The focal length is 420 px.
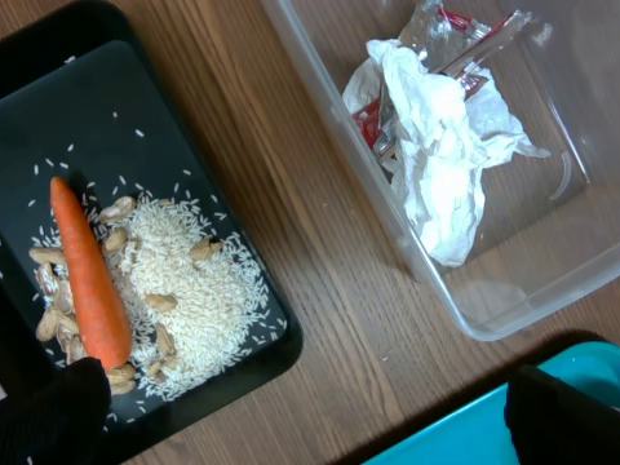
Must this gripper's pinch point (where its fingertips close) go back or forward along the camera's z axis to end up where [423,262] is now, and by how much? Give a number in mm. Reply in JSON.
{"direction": "forward", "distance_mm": 141}

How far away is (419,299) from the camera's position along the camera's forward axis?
324 mm

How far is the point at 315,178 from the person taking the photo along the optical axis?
31.3 centimetres

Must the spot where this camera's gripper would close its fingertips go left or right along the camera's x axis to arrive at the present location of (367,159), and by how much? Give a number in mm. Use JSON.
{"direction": "right", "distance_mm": 31}

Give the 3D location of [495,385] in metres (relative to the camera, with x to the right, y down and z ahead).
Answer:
(0.148, 0.122, 0.333)

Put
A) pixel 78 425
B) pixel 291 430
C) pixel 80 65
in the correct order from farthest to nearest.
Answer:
pixel 291 430 → pixel 80 65 → pixel 78 425

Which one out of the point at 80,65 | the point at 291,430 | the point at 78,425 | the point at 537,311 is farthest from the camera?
the point at 291,430

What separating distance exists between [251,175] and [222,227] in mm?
44

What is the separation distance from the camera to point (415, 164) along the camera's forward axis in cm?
26.4

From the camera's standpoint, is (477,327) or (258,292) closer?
(477,327)

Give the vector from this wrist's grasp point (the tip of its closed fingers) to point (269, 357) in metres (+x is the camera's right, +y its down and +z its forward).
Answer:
(-0.029, 0.059, 0.217)

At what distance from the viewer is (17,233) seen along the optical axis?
0.973 feet

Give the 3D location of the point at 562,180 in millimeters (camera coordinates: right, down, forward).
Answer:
(198, -41, 327)

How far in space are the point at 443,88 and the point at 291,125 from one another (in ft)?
0.38

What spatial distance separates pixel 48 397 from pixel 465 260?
30.3 cm

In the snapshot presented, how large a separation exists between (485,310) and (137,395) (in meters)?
0.27

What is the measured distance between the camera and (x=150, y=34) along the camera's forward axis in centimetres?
29.8

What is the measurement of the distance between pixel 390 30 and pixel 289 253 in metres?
0.18

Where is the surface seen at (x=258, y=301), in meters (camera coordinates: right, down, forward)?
(-0.038, 0.051, 0.312)

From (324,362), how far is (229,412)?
82mm

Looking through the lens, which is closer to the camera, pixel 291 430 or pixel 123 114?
pixel 123 114

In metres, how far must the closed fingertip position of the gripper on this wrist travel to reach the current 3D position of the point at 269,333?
0.23

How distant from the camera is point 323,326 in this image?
0.32 m

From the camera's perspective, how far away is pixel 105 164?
0.30 meters

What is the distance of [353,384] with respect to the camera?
32.4 cm

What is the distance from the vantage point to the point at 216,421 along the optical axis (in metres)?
0.32
